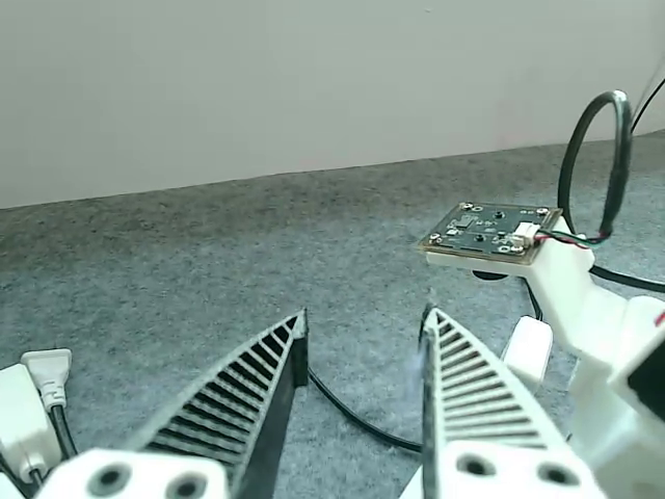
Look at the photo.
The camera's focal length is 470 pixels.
Q1. Estimate how far the pale wall located at (312,83) lies from pixel (174,382) in the physical scene.
A1. Best guess: 30.7 cm.

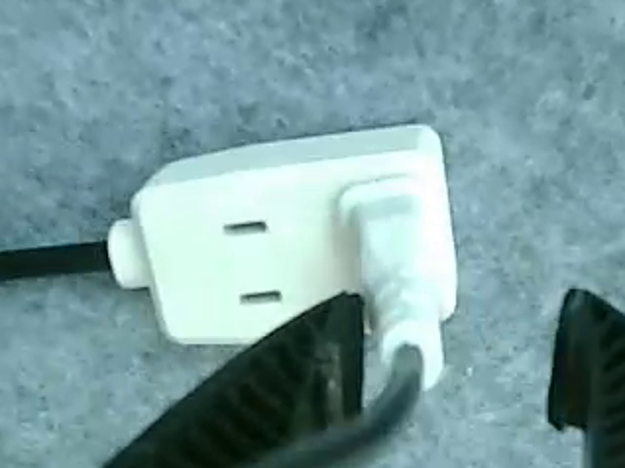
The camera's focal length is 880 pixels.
Q2. Estimate how far the white outlet socket located at (256,244) lies from the white socket plug located at (394,252) in the physical scene.
A2. Best guess: 2.8 cm.

